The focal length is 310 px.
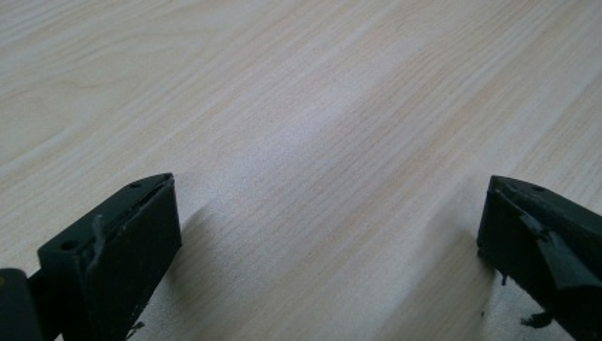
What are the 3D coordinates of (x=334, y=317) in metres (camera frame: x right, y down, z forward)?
(0.011, 0.048, 0.100)

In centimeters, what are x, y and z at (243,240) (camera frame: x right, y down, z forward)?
(-2.1, 2.5, 11.0)

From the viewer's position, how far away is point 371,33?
0.491 feet

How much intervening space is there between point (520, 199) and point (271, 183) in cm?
7.9

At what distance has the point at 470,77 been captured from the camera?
0.452 feet

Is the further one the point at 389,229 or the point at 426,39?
the point at 426,39

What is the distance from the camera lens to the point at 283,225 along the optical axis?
0.369ft

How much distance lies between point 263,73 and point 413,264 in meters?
0.101

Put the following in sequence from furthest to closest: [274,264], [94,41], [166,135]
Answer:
[94,41], [166,135], [274,264]

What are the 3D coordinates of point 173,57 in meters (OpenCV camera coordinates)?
(-0.060, -0.054, 0.145)

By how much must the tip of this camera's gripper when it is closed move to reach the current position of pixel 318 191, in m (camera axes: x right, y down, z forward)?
(-0.003, 0.000, 0.004)

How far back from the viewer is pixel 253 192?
118 mm

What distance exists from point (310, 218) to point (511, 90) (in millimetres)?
106

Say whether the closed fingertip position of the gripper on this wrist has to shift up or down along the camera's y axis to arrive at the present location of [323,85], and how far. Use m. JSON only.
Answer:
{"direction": "up", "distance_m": 0.045}

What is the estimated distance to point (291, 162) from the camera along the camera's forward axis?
12.3cm

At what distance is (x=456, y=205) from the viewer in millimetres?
115

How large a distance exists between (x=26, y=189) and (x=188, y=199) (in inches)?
2.47

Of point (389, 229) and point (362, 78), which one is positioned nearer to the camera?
point (389, 229)

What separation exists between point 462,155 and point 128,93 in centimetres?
14.5

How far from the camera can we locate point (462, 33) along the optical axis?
14.8cm

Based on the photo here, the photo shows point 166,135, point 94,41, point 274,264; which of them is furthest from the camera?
point 94,41

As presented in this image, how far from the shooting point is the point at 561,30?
0.486 ft

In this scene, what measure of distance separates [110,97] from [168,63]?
0.098 feet

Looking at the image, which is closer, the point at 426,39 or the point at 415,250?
the point at 415,250

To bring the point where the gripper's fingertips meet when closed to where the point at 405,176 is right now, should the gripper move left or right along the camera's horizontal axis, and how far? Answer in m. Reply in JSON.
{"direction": "right", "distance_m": 0.031}

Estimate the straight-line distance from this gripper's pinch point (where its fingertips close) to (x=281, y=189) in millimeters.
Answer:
18

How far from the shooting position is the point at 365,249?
0.109 metres
